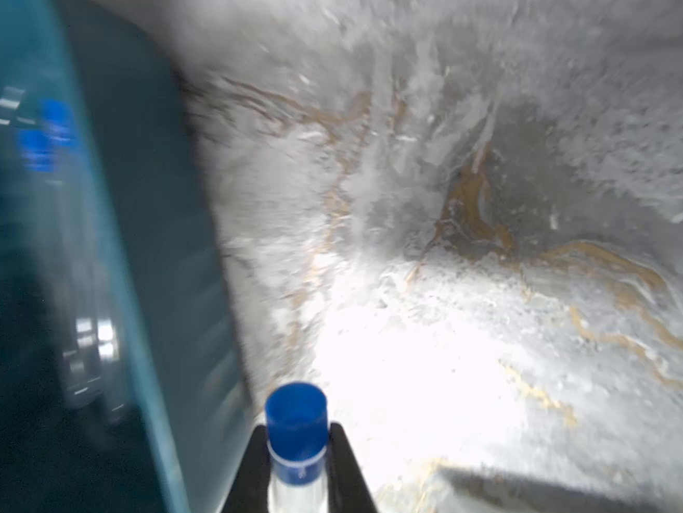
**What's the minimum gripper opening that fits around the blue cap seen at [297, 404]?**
about 1.4 centimetres

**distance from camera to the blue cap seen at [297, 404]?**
about 8.3 centimetres

